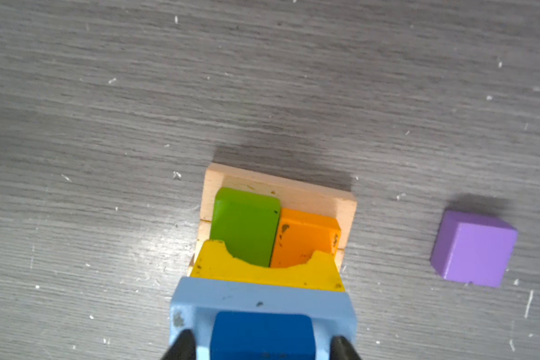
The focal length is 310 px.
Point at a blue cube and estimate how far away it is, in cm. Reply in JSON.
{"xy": [263, 348], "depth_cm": 8.5}
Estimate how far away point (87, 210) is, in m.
0.17
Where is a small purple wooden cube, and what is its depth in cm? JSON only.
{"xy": [474, 245], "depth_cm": 15.1}
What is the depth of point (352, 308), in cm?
10.3
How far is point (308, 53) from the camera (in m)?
0.15
